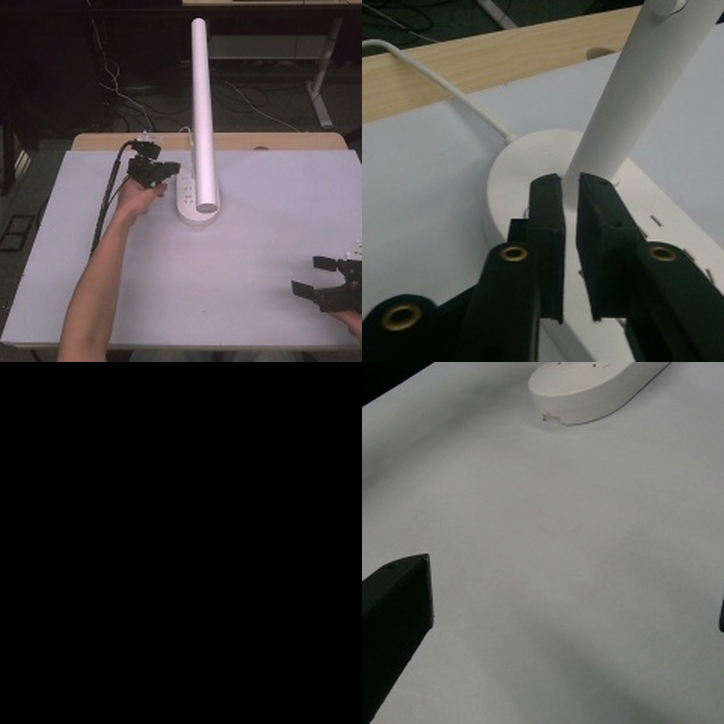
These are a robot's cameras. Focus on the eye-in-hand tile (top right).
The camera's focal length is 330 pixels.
please estimate depth for the pole near <641, 83>
Answer in a sentence.
=> It's 11.1 centimetres away.
How far is the spot at pixel <503, 88> from where the picture was taken? Tell me briefly.
=> Depth: 26.9 centimetres.
Compute the norm of the vector from the pole near <641, 83> to the spot at pixel <723, 123>. Tell me briefly.
=> approx 23.9 centimetres
